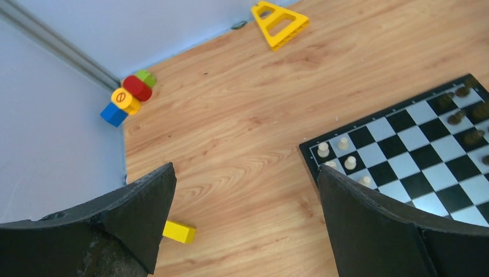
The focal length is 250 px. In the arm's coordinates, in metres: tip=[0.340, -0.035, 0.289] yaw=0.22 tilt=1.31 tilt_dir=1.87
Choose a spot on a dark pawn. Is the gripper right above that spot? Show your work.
Dark pawn: pixel (457, 116)
Spot straight below the gripper: (299, 219)
Gap right in the image ≈ 0.234 m
Gap up in the image ≈ 0.127 m
Image right, in the arm's axes = (cos(yaw), sin(yaw)) = (cos(0.22), sin(0.22)) = (0.976, 0.218)
Image up, in the arm's axes = (-sin(yaw), cos(yaw)) = (-0.218, 0.976)
Move = gap right * image right + gap up * image up = 0.234 * (0.976, 0.218) + 0.127 * (-0.218, 0.976) = (0.201, 0.175) m
New position = tip + move = (0.340, -0.035) + (0.201, 0.175) = (0.541, 0.140) m
Length of the move = sqrt(0.201^2 + 0.175^2) = 0.267 m
Lined up (within 0.02 m)? 0.267 >= 0.02, so no
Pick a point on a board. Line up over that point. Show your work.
Board: pixel (423, 167)
Spot straight below the gripper: (299, 219)
Gap right in the image ≈ 0.182 m
Gap up in the image ≈ 0.064 m
Image right, in the arm's axes = (cos(yaw), sin(yaw)) = (cos(0.22), sin(0.22)) = (0.976, 0.218)
Image up, in the arm's axes = (-sin(yaw), cos(yaw)) = (-0.218, 0.976)
Move = gap right * image right + gap up * image up = 0.182 * (0.976, 0.218) + 0.064 * (-0.218, 0.976) = (0.164, 0.102) m
New position = tip + move = (0.340, -0.035) + (0.164, 0.102) = (0.504, 0.067) m
Length of the move = sqrt(0.164^2 + 0.102^2) = 0.193 m
Lined up already (within 0.02 m)? 0.193 >= 0.02, so no
